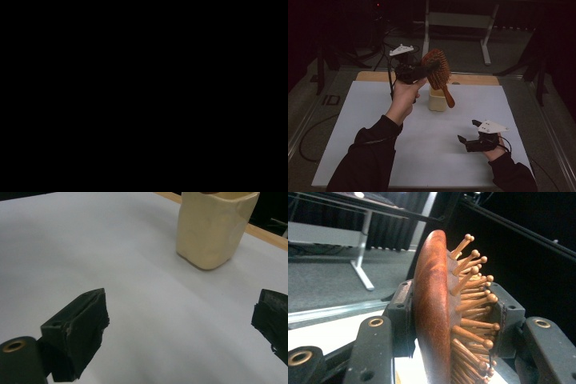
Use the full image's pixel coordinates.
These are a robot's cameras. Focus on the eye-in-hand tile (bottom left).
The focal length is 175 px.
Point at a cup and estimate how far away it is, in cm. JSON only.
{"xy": [213, 228], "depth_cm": 22.2}
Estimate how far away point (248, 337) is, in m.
0.20
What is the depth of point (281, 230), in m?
1.68
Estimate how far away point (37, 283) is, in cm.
23.9
